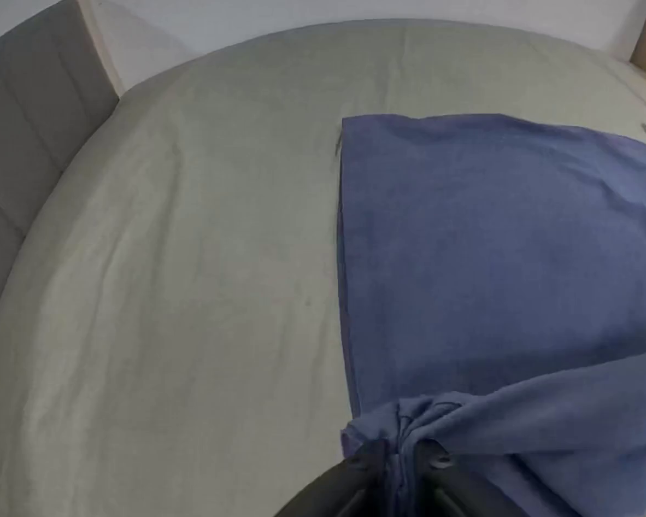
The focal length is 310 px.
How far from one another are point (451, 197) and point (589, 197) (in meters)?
0.132

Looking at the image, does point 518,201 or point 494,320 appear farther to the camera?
point 518,201

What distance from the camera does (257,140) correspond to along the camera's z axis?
0.315 m

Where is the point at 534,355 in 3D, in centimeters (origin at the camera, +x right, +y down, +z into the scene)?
(12.0, 5.3, 14.2)

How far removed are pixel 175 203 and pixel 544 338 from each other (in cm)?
32.1

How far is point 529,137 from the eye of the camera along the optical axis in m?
0.250

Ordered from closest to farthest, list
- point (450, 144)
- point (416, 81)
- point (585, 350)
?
point (585, 350), point (450, 144), point (416, 81)

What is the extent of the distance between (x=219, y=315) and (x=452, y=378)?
0.149 m

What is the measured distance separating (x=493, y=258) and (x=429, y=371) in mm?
90

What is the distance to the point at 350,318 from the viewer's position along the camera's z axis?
0.176 metres

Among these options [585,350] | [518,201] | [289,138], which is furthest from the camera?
[289,138]

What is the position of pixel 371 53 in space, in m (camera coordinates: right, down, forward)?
(0.056, -0.336, 0.441)

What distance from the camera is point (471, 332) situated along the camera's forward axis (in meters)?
0.158

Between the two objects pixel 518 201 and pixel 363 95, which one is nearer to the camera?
pixel 518 201

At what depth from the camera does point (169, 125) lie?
0.411 meters

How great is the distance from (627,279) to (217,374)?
0.968 ft

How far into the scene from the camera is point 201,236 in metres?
0.245

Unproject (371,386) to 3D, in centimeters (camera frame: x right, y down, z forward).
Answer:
(2.4, 6.6, 15.1)

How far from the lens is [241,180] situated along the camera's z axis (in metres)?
0.277

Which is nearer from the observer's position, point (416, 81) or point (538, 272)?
point (538, 272)

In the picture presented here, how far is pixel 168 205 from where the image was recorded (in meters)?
0.283

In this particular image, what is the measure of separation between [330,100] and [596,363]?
36.5 centimetres

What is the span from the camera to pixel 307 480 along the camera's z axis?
0.424ft
